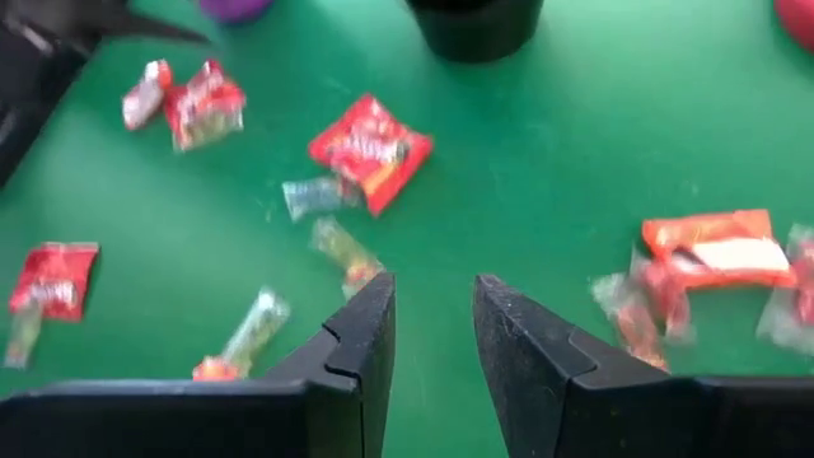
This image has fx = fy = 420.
1. Ranking the objects by how close they appear to the image's bottom edge, closest first, does the black cup rank above the red candy packet located at (x=369, y=146)?
no
2. Cropping in from just one edge, from which edge, top or bottom, would the black cup survive longer than the red candy packet located at (x=369, y=146)?
bottom
